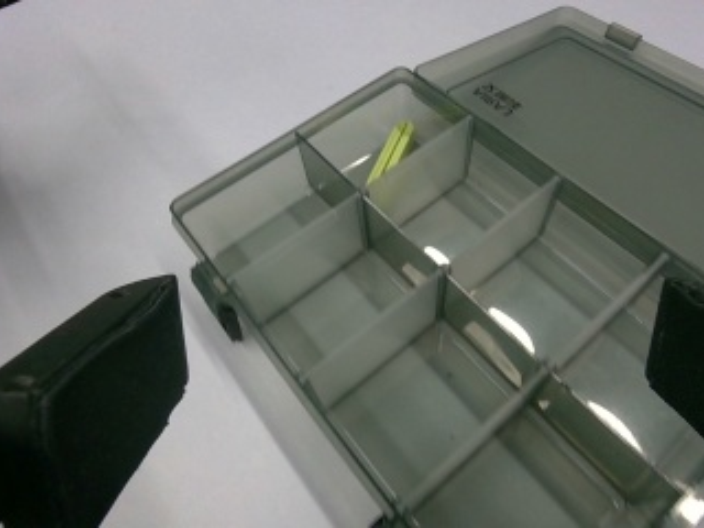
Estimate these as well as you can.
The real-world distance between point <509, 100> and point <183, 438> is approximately 224 mm.
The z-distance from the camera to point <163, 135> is 285 mm.
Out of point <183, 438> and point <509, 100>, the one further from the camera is point <509, 100>.
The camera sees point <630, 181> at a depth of 224 mm.
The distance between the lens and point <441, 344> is 196 mm.
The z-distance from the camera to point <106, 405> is 66 mm.
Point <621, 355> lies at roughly 185 mm from the camera.
